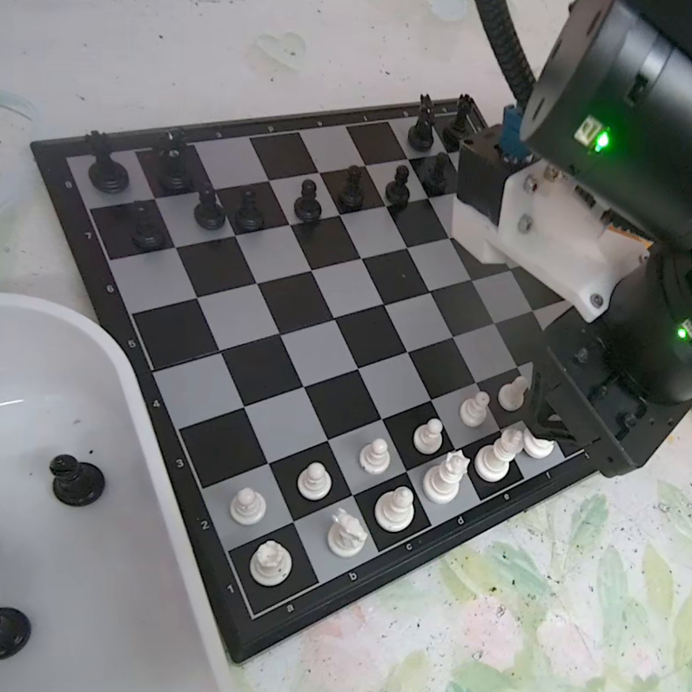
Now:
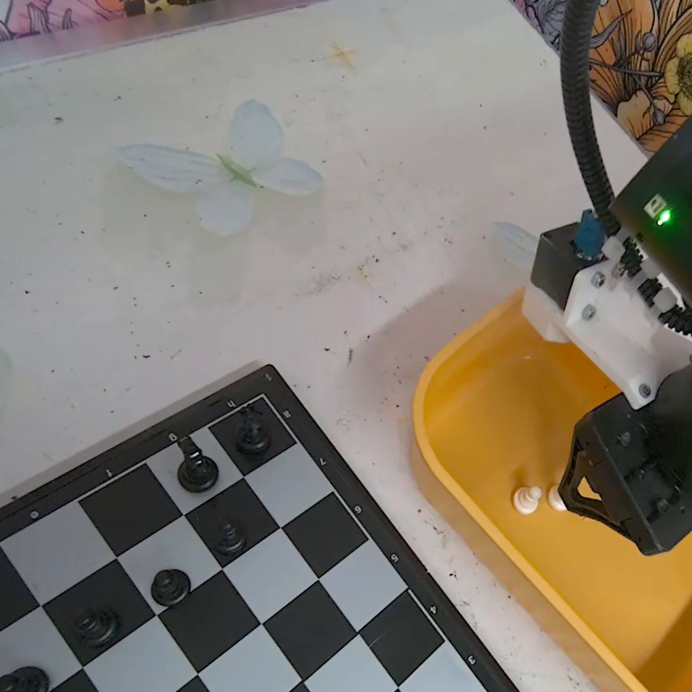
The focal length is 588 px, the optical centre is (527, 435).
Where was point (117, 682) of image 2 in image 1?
[359, 231]
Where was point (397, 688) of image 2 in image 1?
[532, 311]
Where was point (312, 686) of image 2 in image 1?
[478, 285]
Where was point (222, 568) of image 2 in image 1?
[428, 198]
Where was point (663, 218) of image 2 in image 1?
moved
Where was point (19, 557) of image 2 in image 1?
[309, 143]
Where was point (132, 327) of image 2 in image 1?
[381, 53]
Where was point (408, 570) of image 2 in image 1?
hidden
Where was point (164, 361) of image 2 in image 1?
[399, 80]
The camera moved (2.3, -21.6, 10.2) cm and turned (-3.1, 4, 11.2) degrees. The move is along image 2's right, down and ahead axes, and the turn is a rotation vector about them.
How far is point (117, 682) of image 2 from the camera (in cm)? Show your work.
Same point in image 1: (359, 231)
Lens distortion: small, but non-square pixels can throw off triangulation
Depth by eye ≈ 25.6 cm
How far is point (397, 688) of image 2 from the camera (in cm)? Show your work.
Same point in image 1: (532, 311)
Lens distortion: small, but non-square pixels can throw off triangulation
Depth by eye ≈ 29.5 cm
